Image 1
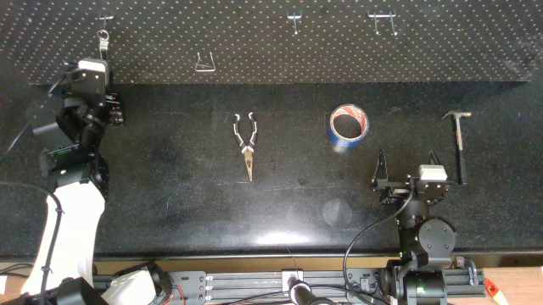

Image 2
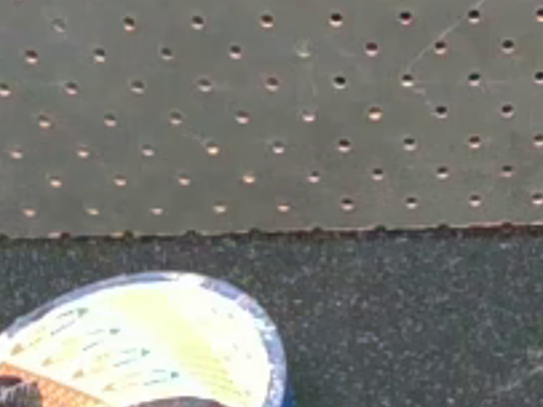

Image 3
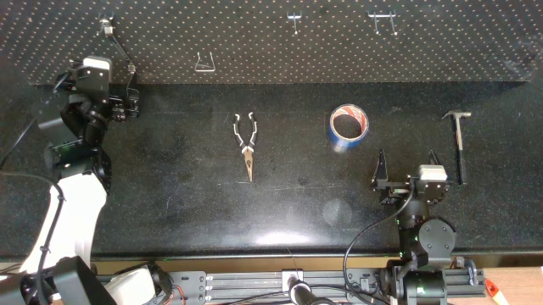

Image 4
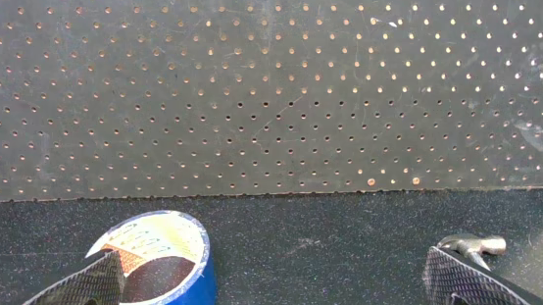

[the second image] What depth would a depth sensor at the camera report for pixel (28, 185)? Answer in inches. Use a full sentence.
The z-distance from the camera to pixel (28, 185) is 15.1 inches.
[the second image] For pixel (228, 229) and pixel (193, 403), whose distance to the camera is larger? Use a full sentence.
Of pixel (228, 229) and pixel (193, 403), the one sitting further away is pixel (228, 229).
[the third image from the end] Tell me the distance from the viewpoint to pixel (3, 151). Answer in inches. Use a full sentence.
Measured from the camera, pixel (3, 151) is 14.9 inches away.
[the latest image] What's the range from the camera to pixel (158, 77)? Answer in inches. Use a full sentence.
From the look of it, pixel (158, 77) is 12.4 inches from the camera.
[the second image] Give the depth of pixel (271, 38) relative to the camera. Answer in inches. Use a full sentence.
Pixel (271, 38) appears at a camera distance of 13.2 inches.
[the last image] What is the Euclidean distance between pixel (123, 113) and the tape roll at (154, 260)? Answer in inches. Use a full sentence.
The direct distance between pixel (123, 113) and the tape roll at (154, 260) works out to 5.9 inches.
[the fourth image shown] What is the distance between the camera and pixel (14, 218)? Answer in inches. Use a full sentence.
Pixel (14, 218) is at a depth of 13.3 inches.
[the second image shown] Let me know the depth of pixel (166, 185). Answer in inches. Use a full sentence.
The distance between the lens and pixel (166, 185) is 14.7 inches.
